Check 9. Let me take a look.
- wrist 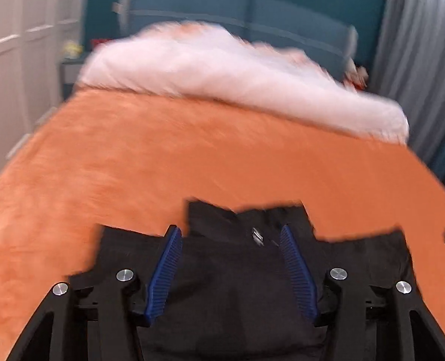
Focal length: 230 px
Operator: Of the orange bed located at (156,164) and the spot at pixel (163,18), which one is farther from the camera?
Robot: The spot at pixel (163,18).
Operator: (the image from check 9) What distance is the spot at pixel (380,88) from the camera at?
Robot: 65.4 inches.
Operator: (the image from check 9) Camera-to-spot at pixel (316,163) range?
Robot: 27.5 inches.
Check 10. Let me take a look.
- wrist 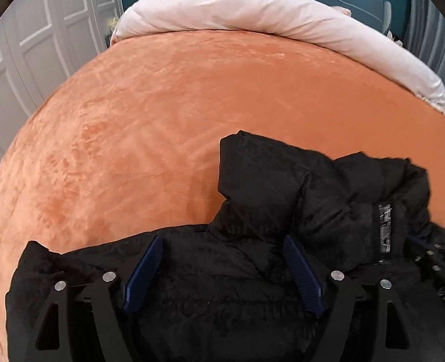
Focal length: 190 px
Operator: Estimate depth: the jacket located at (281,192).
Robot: 4.3 inches.
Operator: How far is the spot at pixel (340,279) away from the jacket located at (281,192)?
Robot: 2.4 inches.
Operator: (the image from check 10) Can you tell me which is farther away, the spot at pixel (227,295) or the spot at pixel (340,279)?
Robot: The spot at pixel (227,295).
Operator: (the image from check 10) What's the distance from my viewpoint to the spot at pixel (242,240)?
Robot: 4.6 inches.
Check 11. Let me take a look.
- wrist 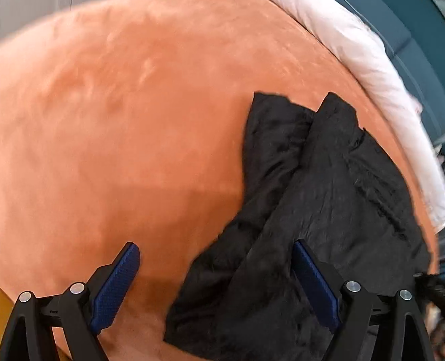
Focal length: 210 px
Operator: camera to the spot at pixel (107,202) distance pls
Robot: 4.8 inches.
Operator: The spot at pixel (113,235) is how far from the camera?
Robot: 4.6 inches.
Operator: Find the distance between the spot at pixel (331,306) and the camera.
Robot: 2.4 inches.
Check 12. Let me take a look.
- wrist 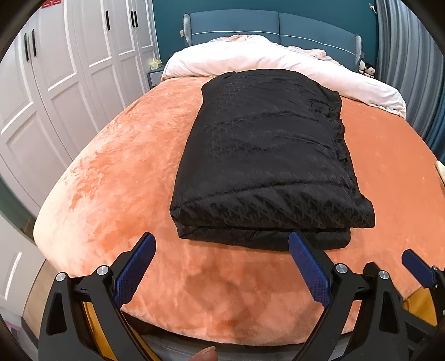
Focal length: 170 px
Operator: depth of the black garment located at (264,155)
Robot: 6.7 inches.
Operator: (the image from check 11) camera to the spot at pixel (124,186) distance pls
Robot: 5.2 inches.
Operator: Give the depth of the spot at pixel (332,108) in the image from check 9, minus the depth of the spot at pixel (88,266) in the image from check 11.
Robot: 32.1 inches.
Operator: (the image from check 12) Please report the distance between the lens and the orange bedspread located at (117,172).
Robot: 13.4 inches.
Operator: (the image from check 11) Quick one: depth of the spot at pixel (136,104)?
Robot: 6.3 inches.
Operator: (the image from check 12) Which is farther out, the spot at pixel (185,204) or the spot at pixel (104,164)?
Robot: The spot at pixel (104,164).
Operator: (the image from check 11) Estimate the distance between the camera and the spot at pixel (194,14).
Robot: 10.9 inches.
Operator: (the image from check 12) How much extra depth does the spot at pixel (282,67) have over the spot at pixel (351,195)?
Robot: 24.0 inches.
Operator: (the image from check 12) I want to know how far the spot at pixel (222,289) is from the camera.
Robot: 7.4 inches.
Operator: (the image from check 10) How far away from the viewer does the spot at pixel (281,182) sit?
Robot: 4.4 inches.
